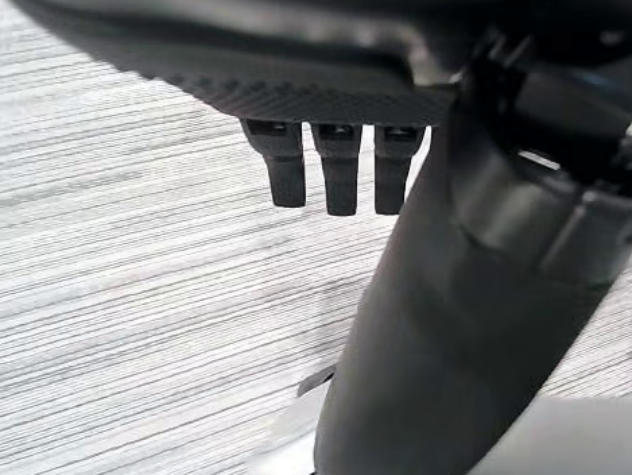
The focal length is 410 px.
From where the picture was taken, the spot at pixel (485, 150) is about 6.2 cm away.
Relative to the camera, the spot at pixel (130, 163) sits at a depth of 55.2 cm.
The distance from the camera to the spot at pixel (608, 235) is 5.9 cm.
In the depth comparison of the spot at pixel (113, 57) and the spot at pixel (80, 460), the closer one is the spot at pixel (113, 57).
The camera sees the spot at pixel (289, 397) at a depth of 51.3 cm.
The spot at pixel (387, 77) lies at roughly 6.2 cm from the camera.
The straight-line distance between the spot at pixel (130, 163) and the spot at pixel (485, 150) is 55.6 cm.
